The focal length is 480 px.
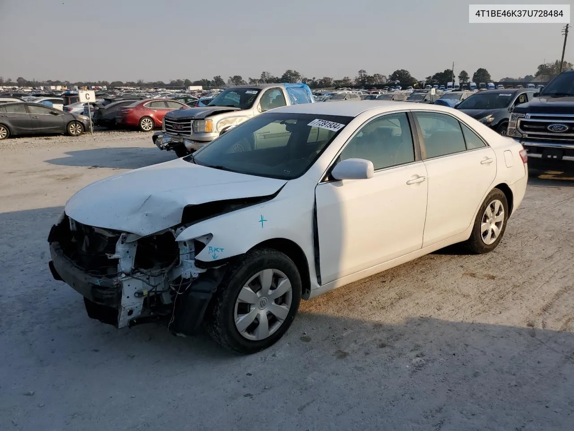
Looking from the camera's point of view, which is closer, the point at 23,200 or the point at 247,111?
the point at 23,200

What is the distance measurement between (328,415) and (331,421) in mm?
47

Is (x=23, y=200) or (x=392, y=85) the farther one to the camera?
(x=392, y=85)

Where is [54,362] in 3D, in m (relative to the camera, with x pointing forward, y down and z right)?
(3.36, 1.02, -1.62)

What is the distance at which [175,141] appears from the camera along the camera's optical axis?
11.0m

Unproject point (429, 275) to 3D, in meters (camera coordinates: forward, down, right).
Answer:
(4.84, 0.60, 1.43)

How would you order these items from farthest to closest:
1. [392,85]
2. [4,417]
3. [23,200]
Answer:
1. [392,85]
2. [23,200]
3. [4,417]

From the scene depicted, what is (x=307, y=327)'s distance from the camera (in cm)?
381

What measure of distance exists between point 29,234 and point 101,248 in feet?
10.1

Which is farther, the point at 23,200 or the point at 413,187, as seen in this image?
the point at 23,200

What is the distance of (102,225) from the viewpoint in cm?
321

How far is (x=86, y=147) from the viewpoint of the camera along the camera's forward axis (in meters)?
15.2

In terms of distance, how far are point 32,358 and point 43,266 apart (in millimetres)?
1815

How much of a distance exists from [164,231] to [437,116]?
297cm

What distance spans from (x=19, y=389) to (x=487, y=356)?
3129 mm

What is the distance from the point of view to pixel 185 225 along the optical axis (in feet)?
10.5

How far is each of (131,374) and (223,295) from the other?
833 mm

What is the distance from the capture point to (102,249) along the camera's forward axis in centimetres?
357

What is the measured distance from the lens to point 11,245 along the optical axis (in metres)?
5.61

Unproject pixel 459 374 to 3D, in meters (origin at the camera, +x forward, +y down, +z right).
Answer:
(3.19, 1.05, 1.14)

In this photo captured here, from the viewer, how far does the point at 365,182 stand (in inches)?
153

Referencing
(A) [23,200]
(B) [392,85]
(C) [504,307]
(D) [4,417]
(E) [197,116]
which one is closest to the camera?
(D) [4,417]

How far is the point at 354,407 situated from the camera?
287cm
